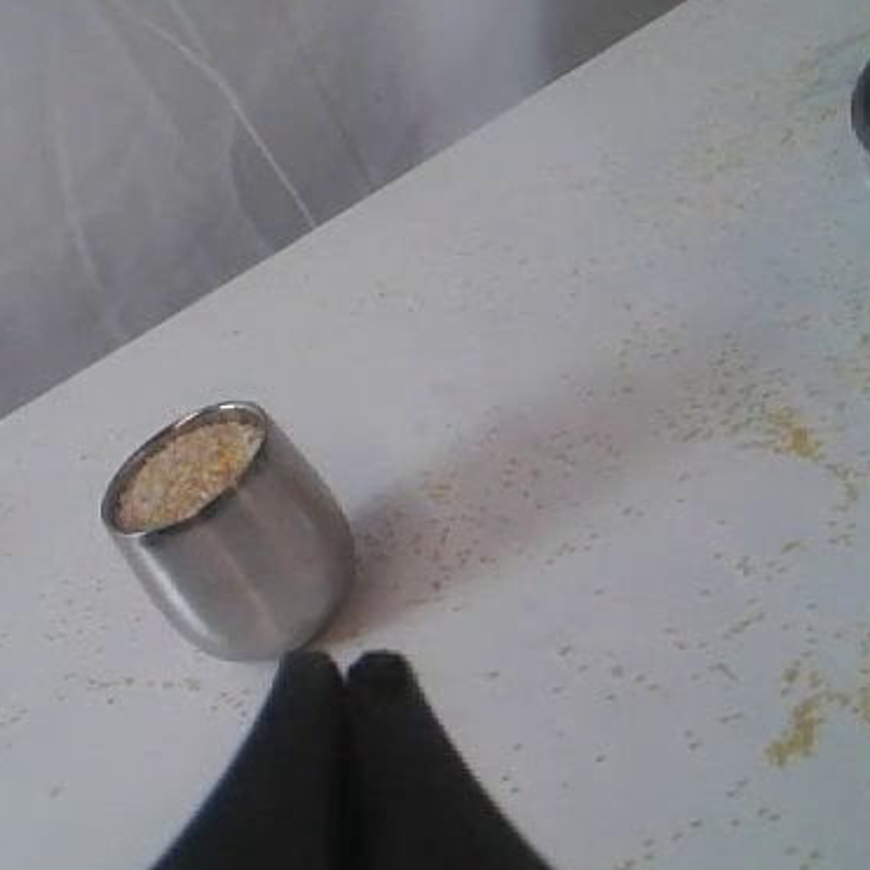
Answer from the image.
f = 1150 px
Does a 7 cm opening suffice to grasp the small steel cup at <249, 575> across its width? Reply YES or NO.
NO.
